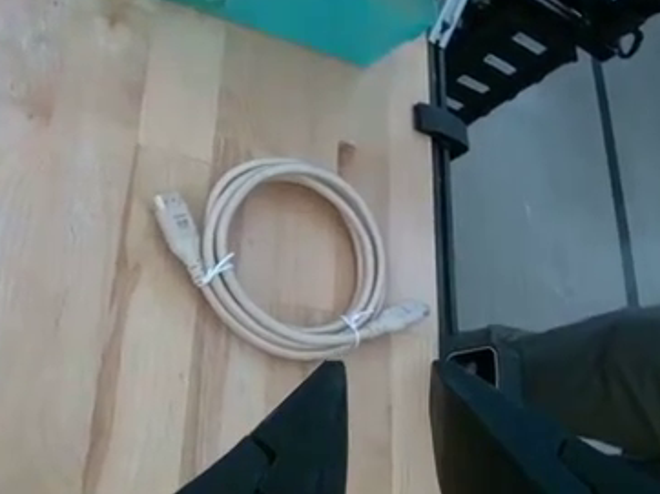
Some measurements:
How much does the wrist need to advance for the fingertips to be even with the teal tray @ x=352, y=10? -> Measured along the approach axis, the fingertips are short of the teal tray by 35.5 centimeters.
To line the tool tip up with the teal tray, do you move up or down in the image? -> In my own camera frame, to point at the teal tray I have to go up.
